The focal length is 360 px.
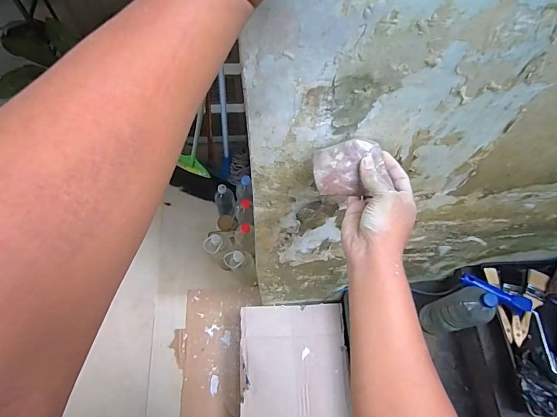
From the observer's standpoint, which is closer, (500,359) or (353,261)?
(353,261)

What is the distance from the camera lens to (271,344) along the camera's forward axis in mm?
1198

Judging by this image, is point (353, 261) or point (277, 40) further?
point (353, 261)

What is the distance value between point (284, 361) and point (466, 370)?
20.64 inches

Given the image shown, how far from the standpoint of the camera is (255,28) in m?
0.305

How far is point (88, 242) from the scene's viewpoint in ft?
0.459

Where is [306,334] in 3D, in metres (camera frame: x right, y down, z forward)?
(0.093, 0.418, 1.215)

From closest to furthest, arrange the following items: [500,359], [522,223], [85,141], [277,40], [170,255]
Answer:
[85,141] < [277,40] < [522,223] < [500,359] < [170,255]

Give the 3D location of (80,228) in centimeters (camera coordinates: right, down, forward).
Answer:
(-7.5, 0.8, 13.6)

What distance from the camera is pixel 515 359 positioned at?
0.847 m

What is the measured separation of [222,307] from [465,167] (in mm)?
1122

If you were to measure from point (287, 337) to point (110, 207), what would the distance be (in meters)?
1.148

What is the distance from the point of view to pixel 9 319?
11.8cm

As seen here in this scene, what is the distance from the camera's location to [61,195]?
133 mm

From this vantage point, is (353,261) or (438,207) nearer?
(353,261)

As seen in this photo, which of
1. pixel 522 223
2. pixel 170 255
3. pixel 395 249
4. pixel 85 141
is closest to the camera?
pixel 85 141

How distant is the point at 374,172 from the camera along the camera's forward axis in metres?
0.435

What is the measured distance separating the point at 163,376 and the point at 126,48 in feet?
4.519

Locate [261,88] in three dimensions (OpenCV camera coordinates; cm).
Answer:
(-1.7, -12.1, 36.7)

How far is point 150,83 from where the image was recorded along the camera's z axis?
17.4cm

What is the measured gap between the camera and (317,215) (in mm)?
656

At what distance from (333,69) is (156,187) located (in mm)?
240

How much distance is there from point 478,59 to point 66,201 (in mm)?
377
